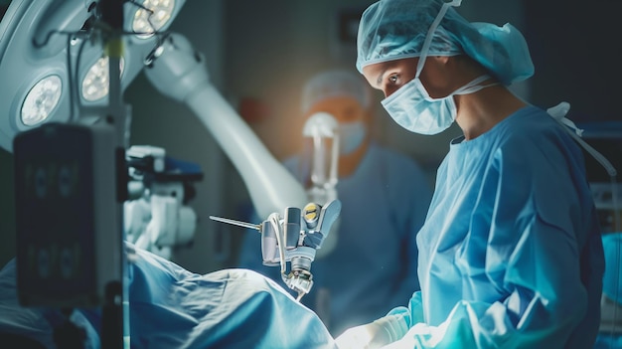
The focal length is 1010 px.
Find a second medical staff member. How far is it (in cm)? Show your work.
Location: (364, 212)
Opposite edges: (354, 73), (364, 321)
Span in pixels = sqrt((364 - 354)**2 + (321 - 73)**2) = 248 px
Real span ~ 69.3 cm
Depth = focal length * real span / span in pixels = 1010 * 69.3 / 248 = 282.2 cm
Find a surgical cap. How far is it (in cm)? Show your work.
Location: (335, 87)
Opposite edges: (302, 90), (367, 86)
Span in pixels = sqrt((367 - 302)**2 + (90 - 86)**2) = 65 px
Real span ~ 18.2 cm
Depth = focal length * real span / span in pixels = 1010 * 18.2 / 65 = 282.8 cm
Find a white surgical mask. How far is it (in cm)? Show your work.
Location: (426, 106)
Opposite edges: (388, 113), (493, 84)
Span in pixels = sqrt((493 - 388)**2 + (113 - 84)**2) = 109 px
Real span ~ 20.3 cm
Depth = focal length * real span / span in pixels = 1010 * 20.3 / 109 = 188.1 cm
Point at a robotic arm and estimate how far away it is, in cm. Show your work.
Location: (223, 125)
Opposite edges: (159, 46), (288, 205)
Span in pixels = sqrt((288 - 159)**2 + (205 - 46)**2) = 205 px
Real span ~ 52.6 cm
Depth = focal length * real span / span in pixels = 1010 * 52.6 / 205 = 259.2 cm
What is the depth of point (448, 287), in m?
1.80
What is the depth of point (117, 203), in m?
1.59
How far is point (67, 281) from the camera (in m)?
1.58
